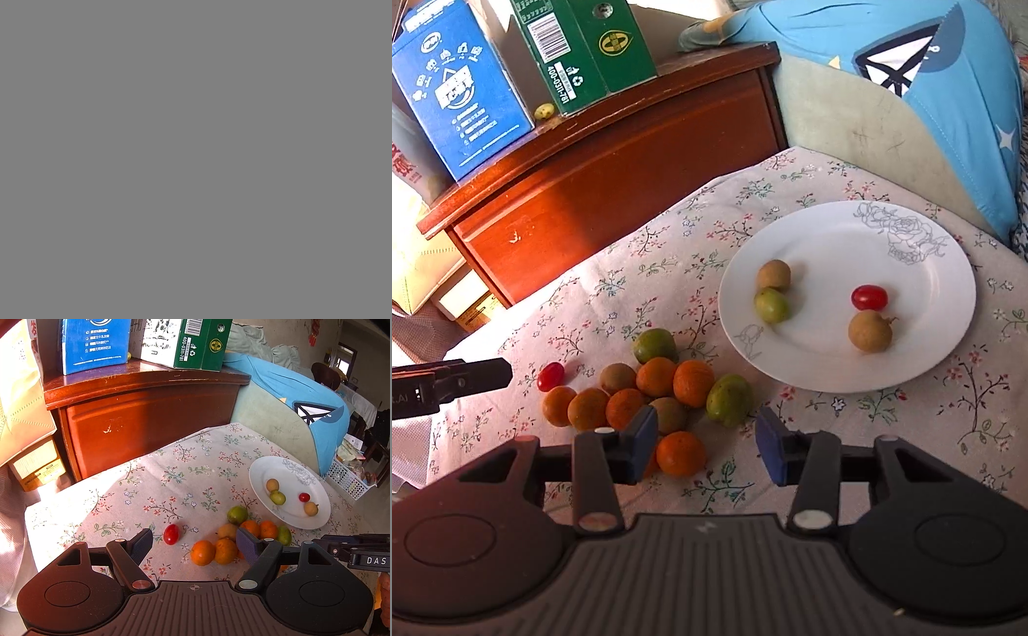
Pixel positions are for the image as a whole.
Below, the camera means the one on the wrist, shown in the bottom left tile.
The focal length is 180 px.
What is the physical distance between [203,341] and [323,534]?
1.401ft

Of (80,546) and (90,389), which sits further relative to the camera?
(90,389)

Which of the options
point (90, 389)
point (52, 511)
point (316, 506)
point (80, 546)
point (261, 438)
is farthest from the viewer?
point (261, 438)

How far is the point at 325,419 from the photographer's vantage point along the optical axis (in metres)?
0.337

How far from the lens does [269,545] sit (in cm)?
9.2

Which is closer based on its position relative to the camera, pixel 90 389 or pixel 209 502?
pixel 90 389

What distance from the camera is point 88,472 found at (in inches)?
11.53

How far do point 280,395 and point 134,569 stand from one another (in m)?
0.492

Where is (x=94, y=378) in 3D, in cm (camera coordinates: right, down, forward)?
(-13.7, -14.8, 18.7)

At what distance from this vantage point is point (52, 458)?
12.45 inches

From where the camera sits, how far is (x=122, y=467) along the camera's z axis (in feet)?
1.040

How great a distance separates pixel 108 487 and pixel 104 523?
0.073 metres

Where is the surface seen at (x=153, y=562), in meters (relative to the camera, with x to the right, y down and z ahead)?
(-0.053, 0.094, 0.210)

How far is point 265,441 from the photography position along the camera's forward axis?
1.515 ft

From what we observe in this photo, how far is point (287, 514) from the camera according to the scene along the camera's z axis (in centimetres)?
29.4

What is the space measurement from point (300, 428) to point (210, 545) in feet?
1.264

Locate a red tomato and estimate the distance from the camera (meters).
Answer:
(171, 534), 0.227 meters

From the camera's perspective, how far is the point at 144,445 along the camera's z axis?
35.4 centimetres
